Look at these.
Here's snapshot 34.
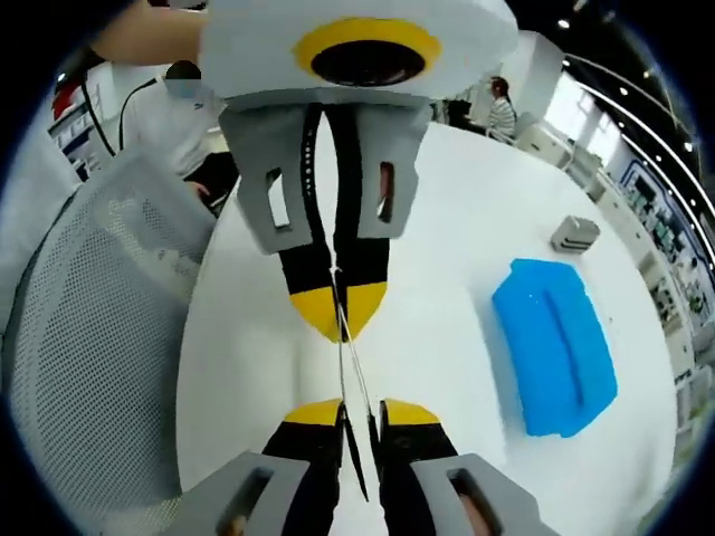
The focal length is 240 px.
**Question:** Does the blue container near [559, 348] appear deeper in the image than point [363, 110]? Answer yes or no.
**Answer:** yes

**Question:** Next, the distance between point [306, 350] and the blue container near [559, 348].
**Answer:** 0.266 m

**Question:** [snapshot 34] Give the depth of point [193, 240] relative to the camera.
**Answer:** 0.217 m

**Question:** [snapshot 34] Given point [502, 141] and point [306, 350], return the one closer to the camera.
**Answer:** point [306, 350]

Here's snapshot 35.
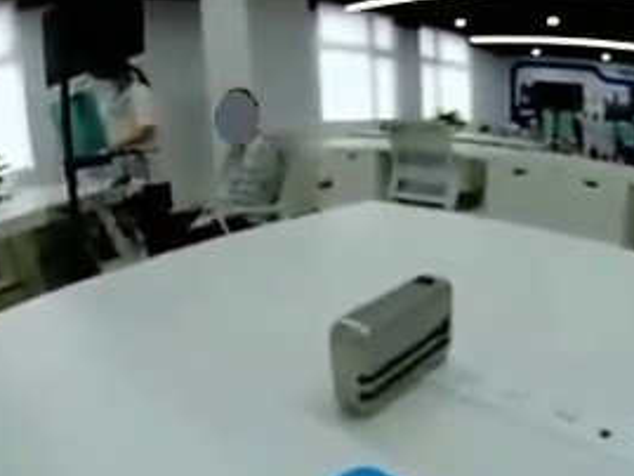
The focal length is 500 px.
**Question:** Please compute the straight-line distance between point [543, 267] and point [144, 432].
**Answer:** 0.542 m

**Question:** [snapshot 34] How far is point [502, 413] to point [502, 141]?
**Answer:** 2.316 m

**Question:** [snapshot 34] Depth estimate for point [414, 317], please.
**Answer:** 0.200 m

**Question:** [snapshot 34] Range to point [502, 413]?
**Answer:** 0.153 m

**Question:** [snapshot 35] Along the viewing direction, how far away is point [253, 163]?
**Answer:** 2.235 m

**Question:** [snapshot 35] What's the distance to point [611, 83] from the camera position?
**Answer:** 5.100 m

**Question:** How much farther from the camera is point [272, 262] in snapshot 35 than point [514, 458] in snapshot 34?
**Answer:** 0.554 m

